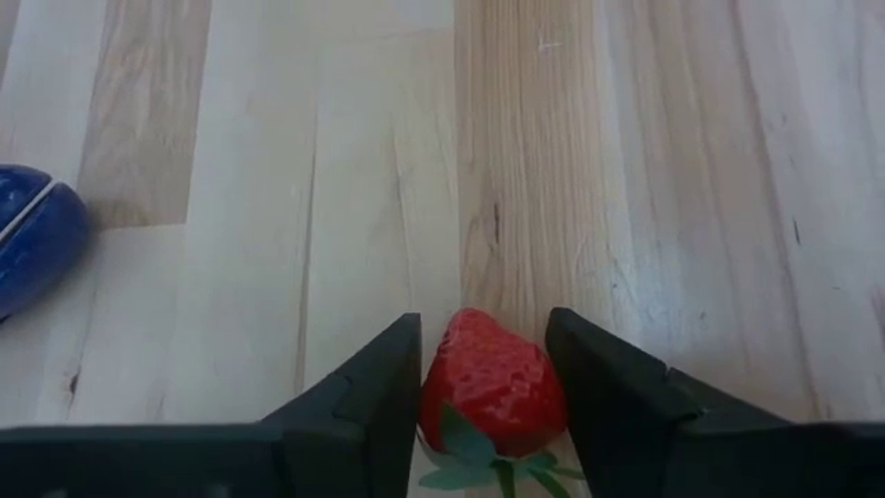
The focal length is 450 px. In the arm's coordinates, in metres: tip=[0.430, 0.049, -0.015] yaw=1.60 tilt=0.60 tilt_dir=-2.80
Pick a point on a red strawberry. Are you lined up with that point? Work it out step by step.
Red strawberry: at (491, 381)
Spot straight below the gripper: (488, 327)
Offset right in the picture ≈ 0.003 m
Offset up in the picture ≈ -0.011 m
Picture right, in the arm's axes = (cos(yaw), sin(yaw)) = (cos(1.60), sin(1.60)) = (-0.029, 1.000)
Picture up, in the arm's axes = (-sin(yaw), cos(yaw)) = (-1.000, -0.029)
Move = offset right × picture right + offset up × picture up = 0.003 × (-0.029, 1.000) + (-0.011) × (-1.000, -0.029) = (0.011, 0.003) m
Goal = tip + move = (0.430, 0.049) + (0.011, 0.003) = (0.441, 0.052) m
Distance to move = √(0.011² + 0.003²) = 0.011 m
Lined up (within 0.02 m)? 0.011 < 0.02, so yes
